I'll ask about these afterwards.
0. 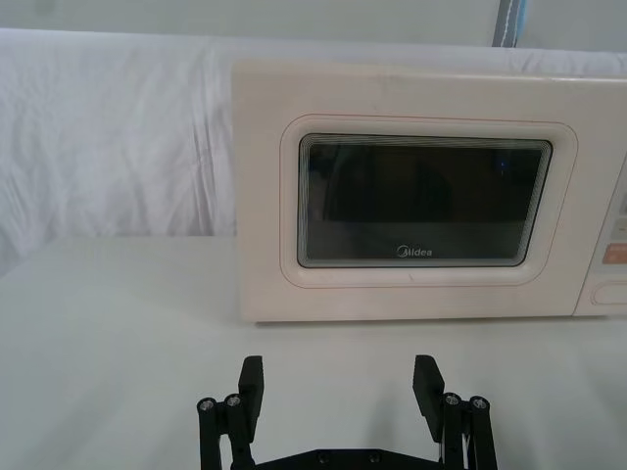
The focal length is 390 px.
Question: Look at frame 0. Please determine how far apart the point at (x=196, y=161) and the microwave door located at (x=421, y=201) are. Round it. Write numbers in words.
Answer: Forty-three centimetres

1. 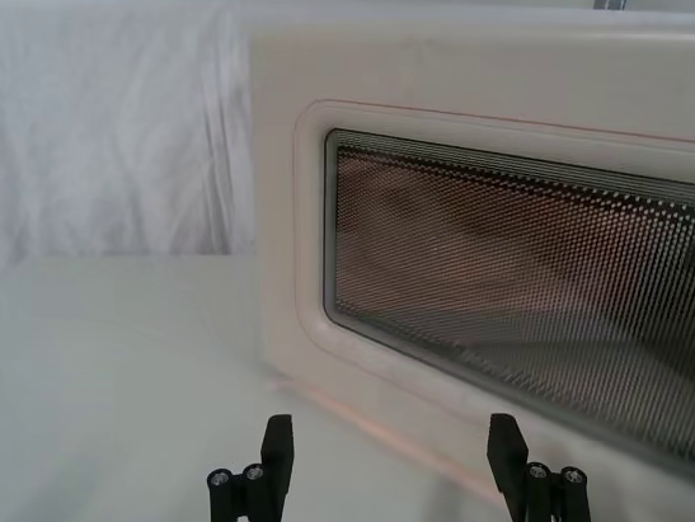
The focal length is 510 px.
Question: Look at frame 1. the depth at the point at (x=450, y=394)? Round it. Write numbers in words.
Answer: Thirty centimetres

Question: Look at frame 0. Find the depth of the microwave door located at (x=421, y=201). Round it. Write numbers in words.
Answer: Thirty-six centimetres

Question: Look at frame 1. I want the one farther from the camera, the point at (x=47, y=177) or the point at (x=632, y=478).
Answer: The point at (x=47, y=177)

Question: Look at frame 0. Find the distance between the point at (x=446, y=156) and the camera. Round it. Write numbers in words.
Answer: Thirty-four centimetres

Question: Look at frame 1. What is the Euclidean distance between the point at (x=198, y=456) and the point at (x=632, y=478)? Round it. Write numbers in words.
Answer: Twenty-five centimetres

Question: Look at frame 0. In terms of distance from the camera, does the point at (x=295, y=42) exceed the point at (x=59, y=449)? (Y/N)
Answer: Y

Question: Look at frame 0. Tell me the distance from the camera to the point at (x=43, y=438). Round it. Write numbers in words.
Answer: Twenty-nine centimetres

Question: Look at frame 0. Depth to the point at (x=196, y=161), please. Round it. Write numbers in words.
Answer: Sixty-six centimetres

